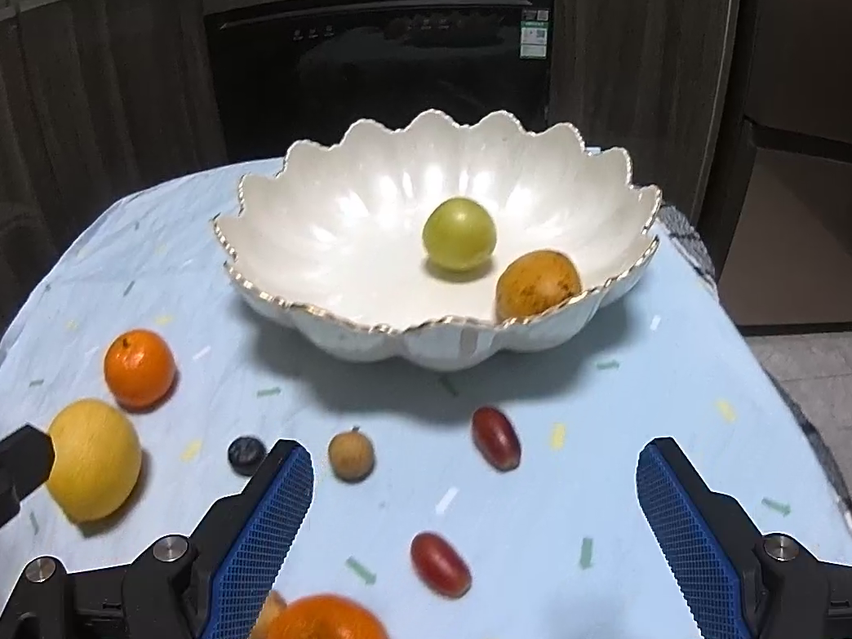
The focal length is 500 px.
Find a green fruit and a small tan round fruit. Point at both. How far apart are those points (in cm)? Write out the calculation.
Green fruit: pixel (459, 235), depth: about 31.4 cm
Small tan round fruit: pixel (351, 452), depth: about 21.5 cm
Difference across the image: about 12.0 cm
Depth difference = 31.4 - 21.5 = 9.9 cm
Total distance = sqrt(difference across the image^2 + depth difference^2) = sqrt(12.0^2 + 9.9^2) = 15.6 cm
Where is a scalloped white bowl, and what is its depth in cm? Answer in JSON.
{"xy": [324, 238], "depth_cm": 36.9}
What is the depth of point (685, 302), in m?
0.32
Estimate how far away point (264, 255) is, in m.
0.31
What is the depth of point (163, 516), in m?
0.20
